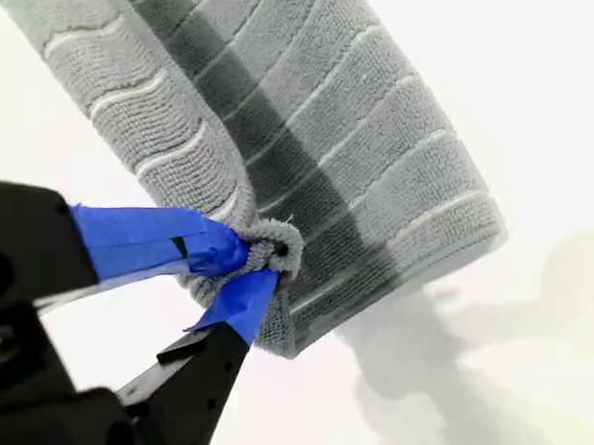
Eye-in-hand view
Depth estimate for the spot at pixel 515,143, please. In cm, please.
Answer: ~17.1 centimetres.
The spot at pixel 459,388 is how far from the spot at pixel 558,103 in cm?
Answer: ~12.4 centimetres.
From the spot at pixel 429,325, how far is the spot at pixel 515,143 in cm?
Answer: ~8.5 centimetres.
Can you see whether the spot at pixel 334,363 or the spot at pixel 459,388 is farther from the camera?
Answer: The spot at pixel 334,363.
